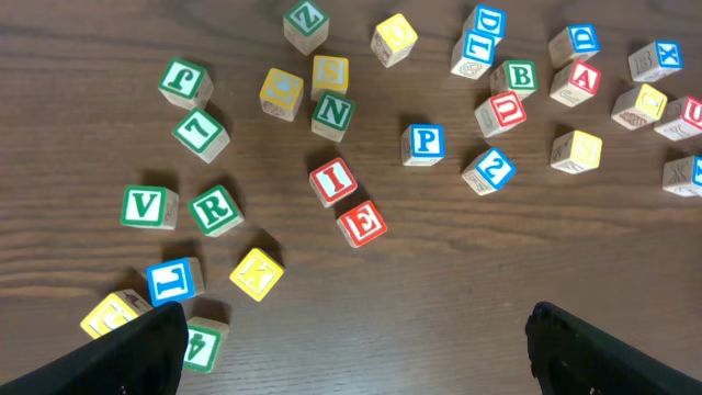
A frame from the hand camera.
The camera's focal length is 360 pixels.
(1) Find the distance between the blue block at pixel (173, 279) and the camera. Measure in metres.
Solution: 0.26m
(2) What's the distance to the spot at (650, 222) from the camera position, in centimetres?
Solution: 36cm
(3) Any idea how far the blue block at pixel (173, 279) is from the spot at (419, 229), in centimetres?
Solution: 21cm
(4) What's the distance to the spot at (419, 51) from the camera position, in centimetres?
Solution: 36cm
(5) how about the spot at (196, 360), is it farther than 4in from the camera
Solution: yes
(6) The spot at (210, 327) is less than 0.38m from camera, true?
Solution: yes
